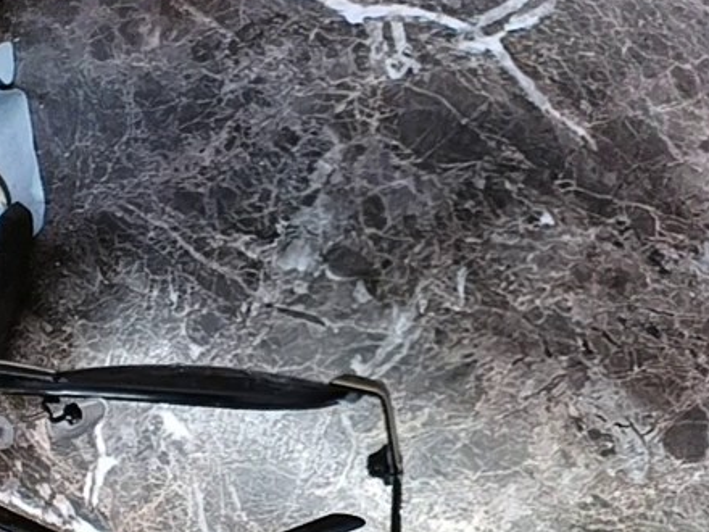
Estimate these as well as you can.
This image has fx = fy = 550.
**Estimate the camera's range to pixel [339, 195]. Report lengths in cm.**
About 17.3 centimeters.

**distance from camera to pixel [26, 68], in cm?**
About 22.4 centimeters.

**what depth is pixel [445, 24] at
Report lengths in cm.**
About 16.4 centimeters.

